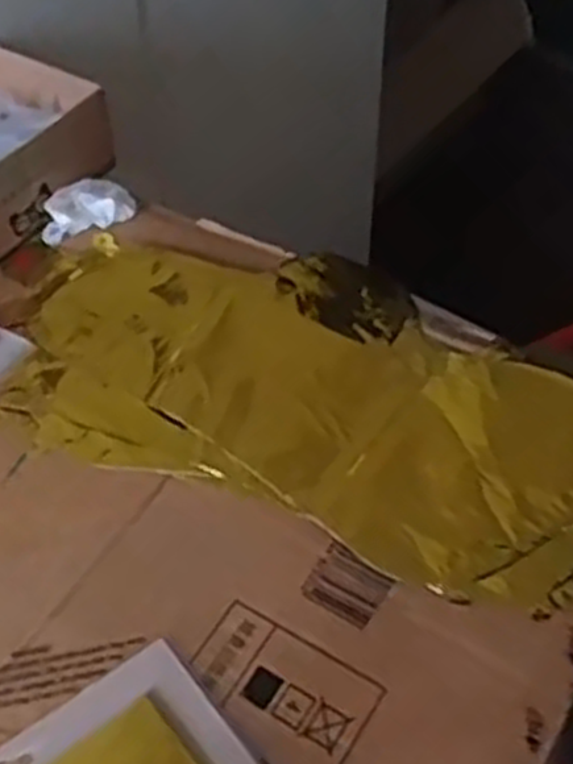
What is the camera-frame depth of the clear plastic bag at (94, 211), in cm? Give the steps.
Edges: (40, 235), (136, 202)
True size across the view ≈ 7.3 cm
Size in the image = sqrt((136 - 40)^2 + (235 - 202)^2) = 102 px
Focal length ≈ 1030 px
Depth = focal length * true size / size in the image = 1030 * 7.3 / 102 = 73.7 cm
